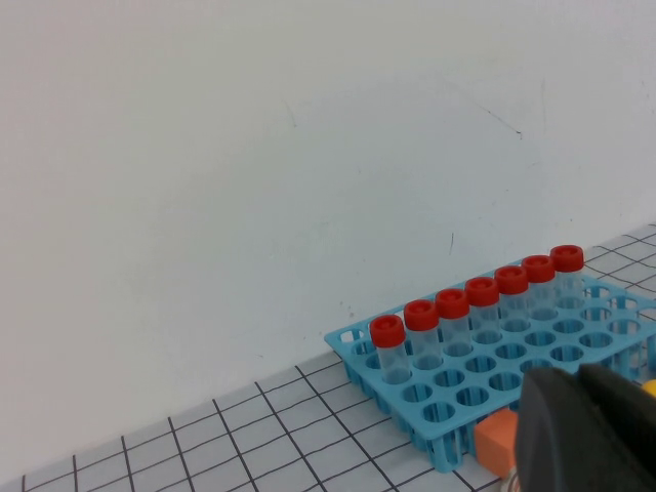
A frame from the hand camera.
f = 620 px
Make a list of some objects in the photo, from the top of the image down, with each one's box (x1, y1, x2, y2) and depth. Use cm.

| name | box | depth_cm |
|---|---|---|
| blue tube rack | [325, 276, 656, 473] | 50.8 |
| orange block | [475, 408, 518, 478] | 47.9 |

